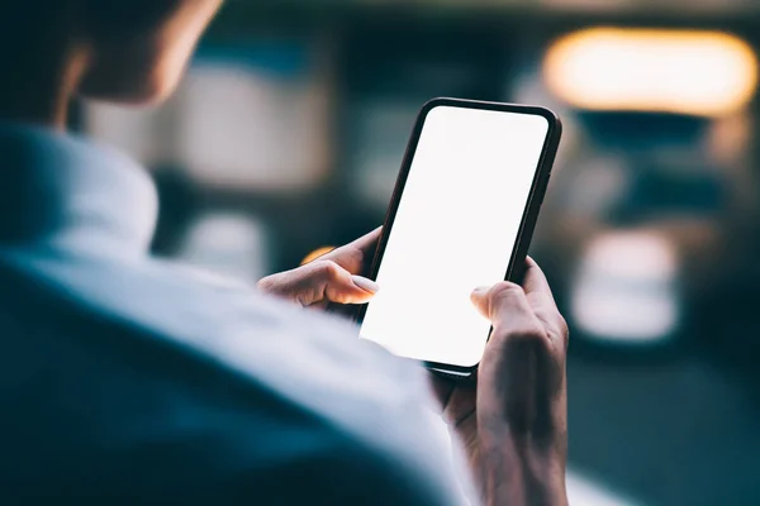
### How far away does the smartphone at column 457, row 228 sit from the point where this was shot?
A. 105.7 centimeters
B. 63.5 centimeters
B

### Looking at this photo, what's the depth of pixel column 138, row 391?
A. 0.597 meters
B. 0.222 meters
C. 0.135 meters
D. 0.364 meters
D

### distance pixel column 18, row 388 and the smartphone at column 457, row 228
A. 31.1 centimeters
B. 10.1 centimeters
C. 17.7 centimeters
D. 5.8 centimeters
A

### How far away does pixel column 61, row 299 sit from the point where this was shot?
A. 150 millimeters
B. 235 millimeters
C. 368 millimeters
C

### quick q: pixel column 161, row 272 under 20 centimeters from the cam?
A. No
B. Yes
A

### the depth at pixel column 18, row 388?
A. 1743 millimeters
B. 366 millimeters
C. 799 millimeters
B

